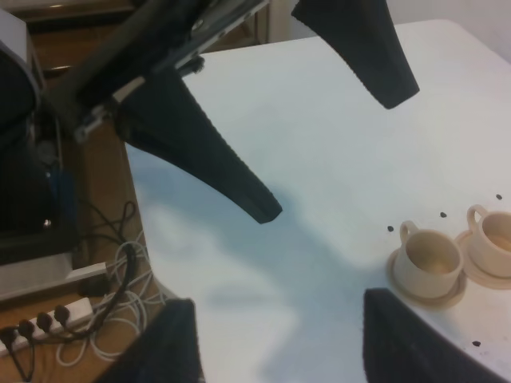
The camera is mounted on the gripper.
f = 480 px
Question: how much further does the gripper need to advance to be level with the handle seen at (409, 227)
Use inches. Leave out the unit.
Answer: 13.3

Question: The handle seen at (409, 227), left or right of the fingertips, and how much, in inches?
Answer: 6.3 to the right

